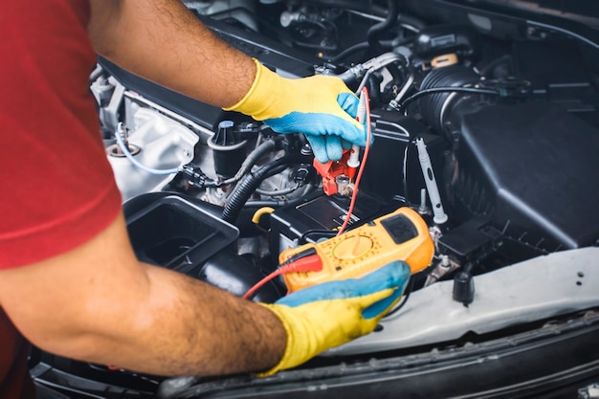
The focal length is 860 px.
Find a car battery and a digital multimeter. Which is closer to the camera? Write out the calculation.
Car battery: pixel (321, 218), depth ~ 117.2 cm
Digital multimeter: pixel (366, 249), depth ~ 105.2 cm
Depths: 105.2 < 117.2
Answer: digital multimeter
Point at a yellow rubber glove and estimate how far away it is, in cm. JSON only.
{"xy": [336, 313], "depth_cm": 96.3}
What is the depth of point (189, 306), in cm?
88.8
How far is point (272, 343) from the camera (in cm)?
92.7
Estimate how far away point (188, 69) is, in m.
1.130
